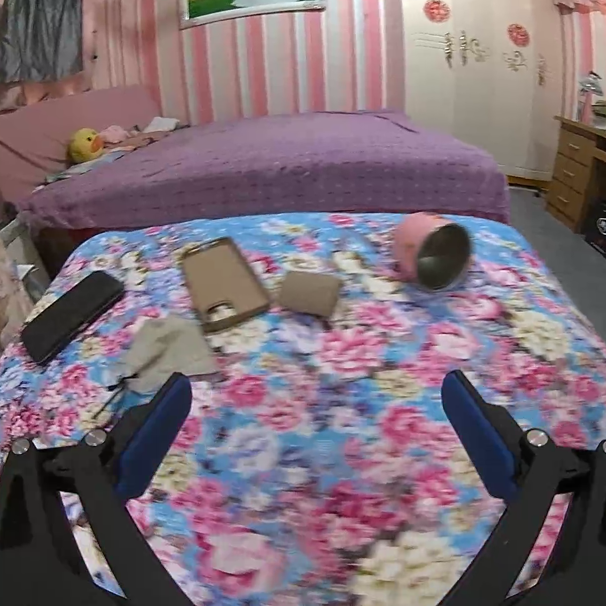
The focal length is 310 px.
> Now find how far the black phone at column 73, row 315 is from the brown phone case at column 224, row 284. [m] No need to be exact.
Close to 0.19 metres.
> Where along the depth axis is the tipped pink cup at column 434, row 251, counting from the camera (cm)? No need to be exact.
Roughly 34 centimetres from the viewpoint.
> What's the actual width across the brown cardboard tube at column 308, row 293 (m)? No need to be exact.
Probably around 0.06 metres.
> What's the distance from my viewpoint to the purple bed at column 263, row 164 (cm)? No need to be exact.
About 93 centimetres from the camera.
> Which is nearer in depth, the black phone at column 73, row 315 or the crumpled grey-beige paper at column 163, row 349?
It's the crumpled grey-beige paper.
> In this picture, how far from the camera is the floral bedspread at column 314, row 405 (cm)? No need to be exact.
Somewhere near 22 centimetres.
